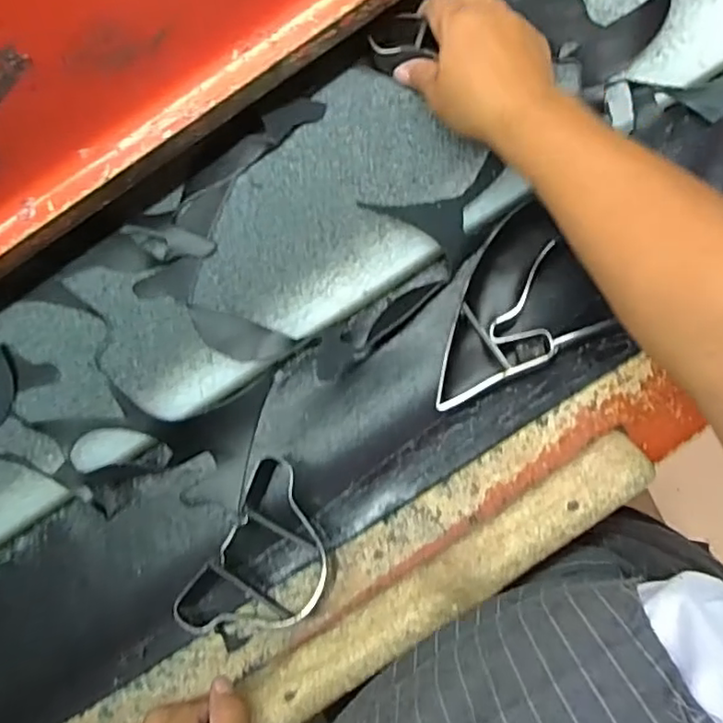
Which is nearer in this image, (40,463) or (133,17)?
(133,17)

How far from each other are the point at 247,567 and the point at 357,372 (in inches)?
6.63

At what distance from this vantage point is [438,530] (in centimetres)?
47.0

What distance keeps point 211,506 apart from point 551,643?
30.9 cm

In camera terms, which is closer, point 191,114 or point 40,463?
point 191,114

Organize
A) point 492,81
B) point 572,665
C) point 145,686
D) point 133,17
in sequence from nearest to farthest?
point 572,665, point 133,17, point 492,81, point 145,686

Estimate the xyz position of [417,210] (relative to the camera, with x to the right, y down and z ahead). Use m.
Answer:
(0.041, -0.111, 0.461)

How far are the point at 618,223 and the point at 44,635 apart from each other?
49.8 centimetres

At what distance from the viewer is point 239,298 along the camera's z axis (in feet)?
1.583

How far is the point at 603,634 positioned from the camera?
250 millimetres

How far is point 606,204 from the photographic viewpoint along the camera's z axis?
0.358 m

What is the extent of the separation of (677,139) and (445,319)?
0.229 metres

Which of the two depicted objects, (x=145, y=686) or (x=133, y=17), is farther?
(x=145, y=686)

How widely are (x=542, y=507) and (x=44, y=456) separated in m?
0.364

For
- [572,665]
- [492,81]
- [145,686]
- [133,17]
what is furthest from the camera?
[145,686]

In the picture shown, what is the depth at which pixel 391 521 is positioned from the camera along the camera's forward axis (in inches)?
18.70

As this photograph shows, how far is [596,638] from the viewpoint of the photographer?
249 millimetres

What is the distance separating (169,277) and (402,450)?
22.3 centimetres

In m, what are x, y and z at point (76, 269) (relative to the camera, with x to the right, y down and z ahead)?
(-0.222, -0.072, 0.497)

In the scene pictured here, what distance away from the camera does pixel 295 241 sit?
18.98 inches

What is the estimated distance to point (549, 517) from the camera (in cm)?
43.2

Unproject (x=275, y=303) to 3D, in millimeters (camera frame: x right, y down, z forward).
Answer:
(-64, -44, 479)

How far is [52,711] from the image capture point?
477 millimetres
